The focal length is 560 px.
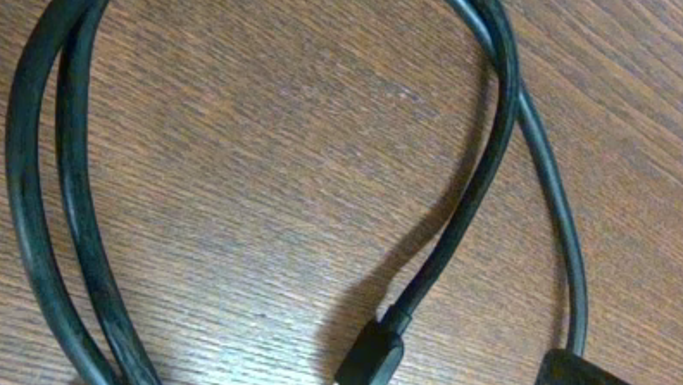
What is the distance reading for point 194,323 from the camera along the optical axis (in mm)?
149

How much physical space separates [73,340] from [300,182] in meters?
0.071

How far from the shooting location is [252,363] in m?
0.160

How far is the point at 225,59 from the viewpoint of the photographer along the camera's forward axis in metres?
0.138

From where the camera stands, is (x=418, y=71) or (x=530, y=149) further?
(x=530, y=149)

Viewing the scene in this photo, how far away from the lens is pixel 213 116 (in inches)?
5.51

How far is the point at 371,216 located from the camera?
0.551 ft

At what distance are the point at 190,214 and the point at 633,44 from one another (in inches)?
6.34

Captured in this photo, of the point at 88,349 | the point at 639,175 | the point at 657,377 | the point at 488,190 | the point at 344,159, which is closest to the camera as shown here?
the point at 88,349

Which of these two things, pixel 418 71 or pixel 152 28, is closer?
pixel 152 28

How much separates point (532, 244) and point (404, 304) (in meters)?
0.054

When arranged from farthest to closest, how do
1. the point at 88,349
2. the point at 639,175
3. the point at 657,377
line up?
1. the point at 657,377
2. the point at 639,175
3. the point at 88,349

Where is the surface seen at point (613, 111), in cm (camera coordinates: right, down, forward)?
(9.3, -2.8, 20.4)

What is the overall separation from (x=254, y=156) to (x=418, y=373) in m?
0.094

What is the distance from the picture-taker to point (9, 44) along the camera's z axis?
11.5 cm

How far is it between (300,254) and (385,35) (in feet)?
0.216

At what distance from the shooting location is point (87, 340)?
0.376 ft

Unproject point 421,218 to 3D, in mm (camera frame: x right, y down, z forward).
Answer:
(24, 8, 176)

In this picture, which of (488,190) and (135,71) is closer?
(135,71)

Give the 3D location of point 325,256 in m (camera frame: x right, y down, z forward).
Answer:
(-0.005, 0.018, 0.164)

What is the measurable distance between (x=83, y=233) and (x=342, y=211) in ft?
0.236

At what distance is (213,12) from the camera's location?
0.442 feet

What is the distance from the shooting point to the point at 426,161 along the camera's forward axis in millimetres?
173
